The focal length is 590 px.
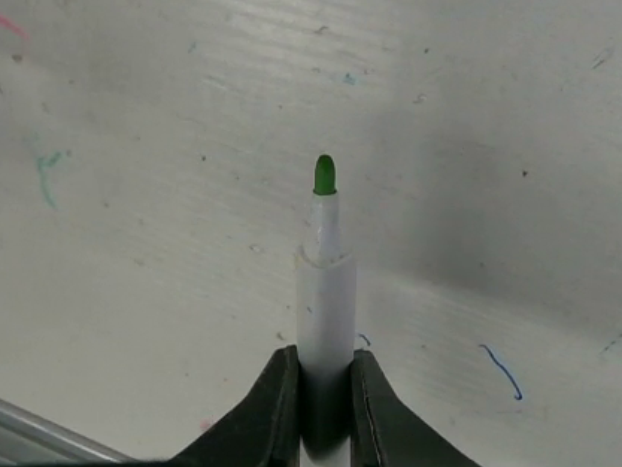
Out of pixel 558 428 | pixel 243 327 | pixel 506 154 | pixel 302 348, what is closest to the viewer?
pixel 302 348

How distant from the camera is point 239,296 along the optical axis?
20.2cm

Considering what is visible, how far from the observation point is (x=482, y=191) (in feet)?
0.501

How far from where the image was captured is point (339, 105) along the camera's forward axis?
0.156 metres

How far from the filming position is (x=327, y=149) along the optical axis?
6.44 inches

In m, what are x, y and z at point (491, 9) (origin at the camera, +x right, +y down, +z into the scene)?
(0.041, -0.050, 0.132)

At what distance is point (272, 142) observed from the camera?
16.9 cm

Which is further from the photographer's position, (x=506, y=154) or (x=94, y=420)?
(x=94, y=420)

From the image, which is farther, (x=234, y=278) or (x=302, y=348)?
(x=234, y=278)

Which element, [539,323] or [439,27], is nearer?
[439,27]

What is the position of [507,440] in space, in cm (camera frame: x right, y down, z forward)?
(6.5, 6.9, 18.9)

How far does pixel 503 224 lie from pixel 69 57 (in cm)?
13.6

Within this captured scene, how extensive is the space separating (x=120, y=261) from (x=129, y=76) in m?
0.071

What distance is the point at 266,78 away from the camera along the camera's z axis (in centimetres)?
16.0

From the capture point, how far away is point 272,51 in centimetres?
15.6

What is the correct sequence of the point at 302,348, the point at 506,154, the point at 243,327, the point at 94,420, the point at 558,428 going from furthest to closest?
the point at 94,420
the point at 243,327
the point at 558,428
the point at 506,154
the point at 302,348

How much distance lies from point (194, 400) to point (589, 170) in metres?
0.173

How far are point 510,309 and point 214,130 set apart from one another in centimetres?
10.0

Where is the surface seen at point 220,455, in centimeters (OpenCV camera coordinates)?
(-1.4, 3.3, 8.6)

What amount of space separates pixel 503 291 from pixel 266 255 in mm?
74

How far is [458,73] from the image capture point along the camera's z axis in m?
0.141

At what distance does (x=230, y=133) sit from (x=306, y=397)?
0.267 ft

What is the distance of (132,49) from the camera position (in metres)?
0.171
